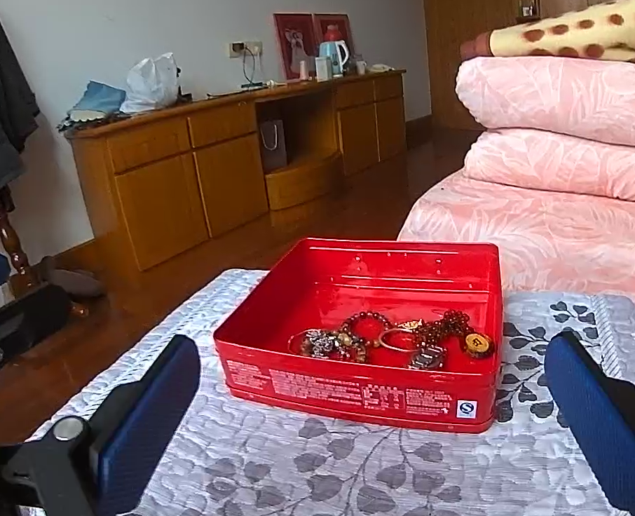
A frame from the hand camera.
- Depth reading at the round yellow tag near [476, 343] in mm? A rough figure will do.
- Roughly 410 mm from the viewpoint.
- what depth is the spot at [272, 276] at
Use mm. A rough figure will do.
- I'd estimate 490 mm.
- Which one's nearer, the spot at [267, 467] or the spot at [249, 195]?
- The spot at [267, 467] is nearer.
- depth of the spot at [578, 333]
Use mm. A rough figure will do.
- About 399 mm from the camera.
